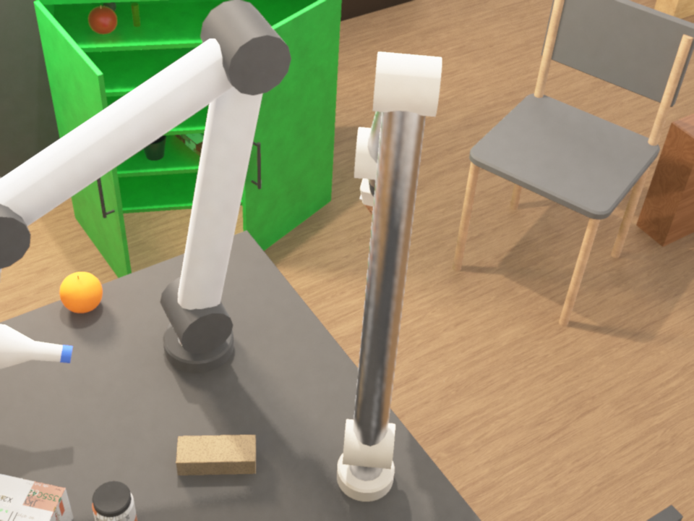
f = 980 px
Prompt: What's the depth to the box at <216, 454>?
Response: about 171 centimeters

Prompt: Which one is more in the foreground, the surface at <414, 429> or the jar at <113, 503>?
Response: the jar at <113, 503>

Prompt: Of the surface at <211, 352> and the surface at <11, 517>, is the latter farther from the camera?
Response: nope

Prompt: Distance of the surface at <196, 40> from the lens?
Response: about 284 centimeters

Prompt: How far does the surface at <330, 309> lie from the point of view of this shot?
Response: about 297 centimeters

